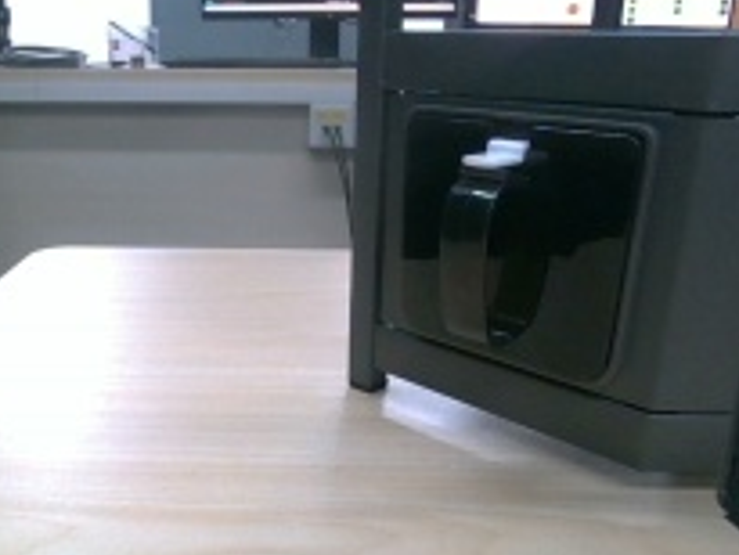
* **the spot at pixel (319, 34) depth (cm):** 197.7
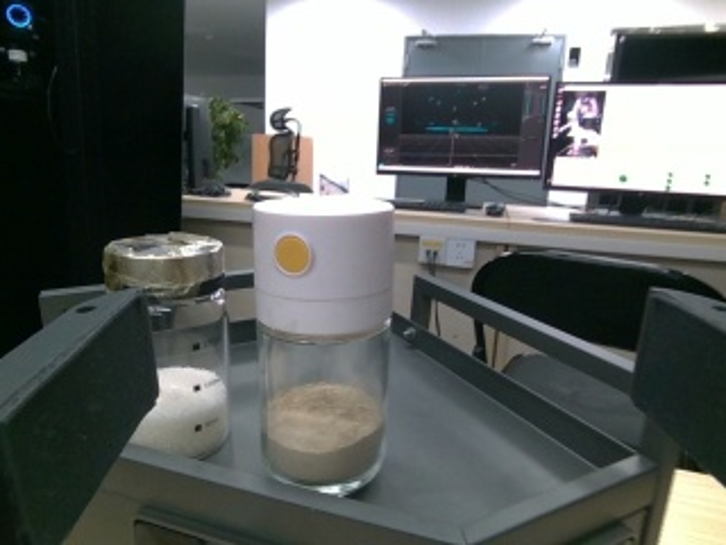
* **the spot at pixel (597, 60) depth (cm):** 372.5
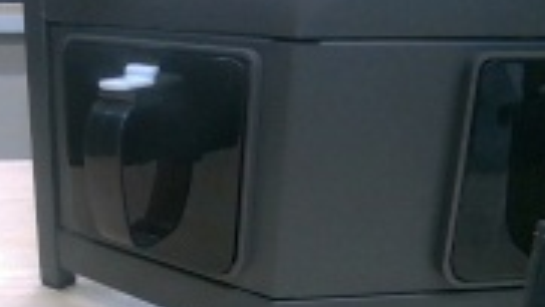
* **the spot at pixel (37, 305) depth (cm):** 21.4
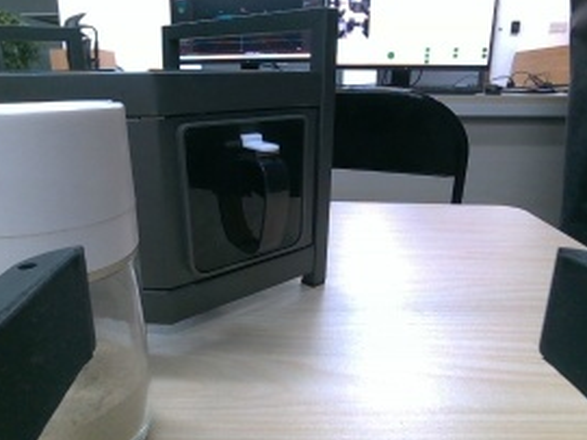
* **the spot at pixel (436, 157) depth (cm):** 95.7
